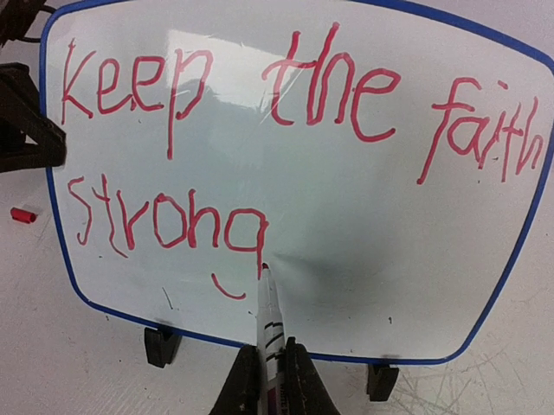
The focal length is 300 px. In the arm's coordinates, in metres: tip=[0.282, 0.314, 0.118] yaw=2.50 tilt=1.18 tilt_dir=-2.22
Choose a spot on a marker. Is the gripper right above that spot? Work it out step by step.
Marker: at (273, 404)
Where the gripper would land: (276, 359)
Offset right in the picture ~ -0.002 m
Offset up in the picture ~ -0.016 m
Picture right, in the arm's axes = (cos(yaw), sin(yaw)) = (cos(2.50), sin(2.50)) = (-0.801, 0.598)
Picture up, in the arm's axes = (-sin(yaw), cos(yaw)) = (-0.598, -0.801)
Move = offset right * picture right + offset up * picture up = -0.002 * (-0.801, 0.598) + (-0.016) * (-0.598, -0.801) = (0.011, 0.012) m
New position = tip + move = (0.282, 0.314) + (0.011, 0.012) = (0.293, 0.326) m
Distance to move = sqrt(0.011**2 + 0.012**2) = 0.016 m
Lined up (within 0.02 m)? 0.016 < 0.02, so yes
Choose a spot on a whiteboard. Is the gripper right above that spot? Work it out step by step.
Whiteboard: at (358, 147)
Where the gripper would land: (276, 359)
Offset right in the picture ~ 0.036 m
Offset up in the picture ~ 0.079 m
Picture right, in the arm's axes = (cos(yaw), sin(yaw)) = (cos(2.50), sin(2.50)) = (-0.801, 0.598)
Picture up, in the arm's axes = (-sin(yaw), cos(yaw)) = (-0.598, -0.801)
Move = offset right * picture right + offset up * picture up = 0.036 * (-0.801, 0.598) + 0.079 * (-0.598, -0.801) = (-0.076, -0.042) m
New position = tip + move = (0.282, 0.314) + (-0.076, -0.042) = (0.206, 0.272) m
Distance to move = sqrt((-0.076)**2 + (-0.042)**2) = 0.087 m
Lined up (within 0.02 m)? 0.087 >= 0.02, so no
